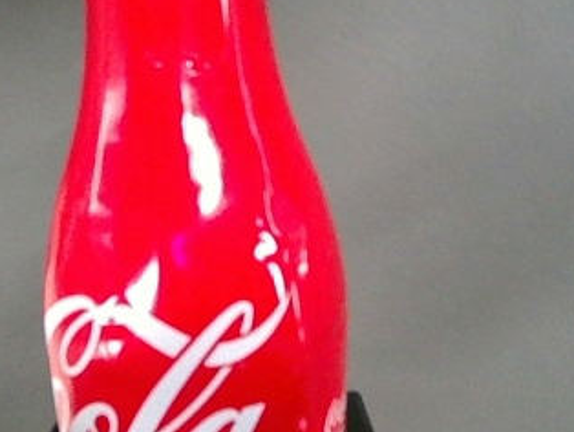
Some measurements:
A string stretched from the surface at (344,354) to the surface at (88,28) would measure 6.6 centimeters.
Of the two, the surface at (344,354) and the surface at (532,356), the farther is the surface at (532,356).
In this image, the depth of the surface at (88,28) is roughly 10.2 centimeters.
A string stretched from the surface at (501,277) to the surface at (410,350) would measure 5.6 centimeters.
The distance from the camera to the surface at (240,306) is 10.0 centimeters.
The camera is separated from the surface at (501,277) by 34.3 centimeters.
